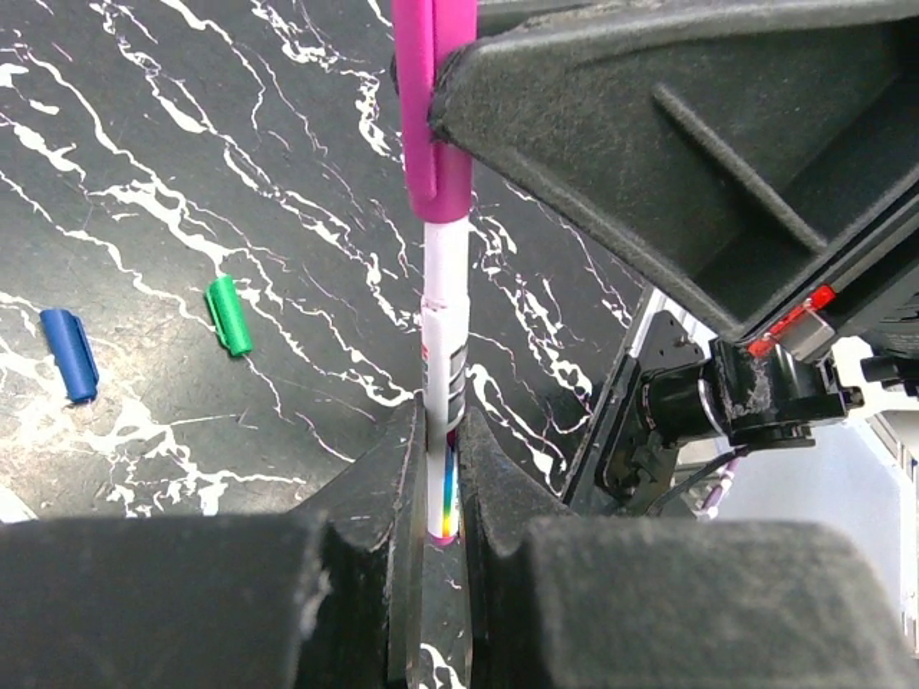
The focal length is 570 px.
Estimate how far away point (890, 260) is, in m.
0.112
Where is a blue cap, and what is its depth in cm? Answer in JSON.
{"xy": [62, 326], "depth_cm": 24.5}
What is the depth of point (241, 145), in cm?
33.2
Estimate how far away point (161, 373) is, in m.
0.272
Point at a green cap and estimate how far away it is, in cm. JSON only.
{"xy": [221, 294], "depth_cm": 29.0}
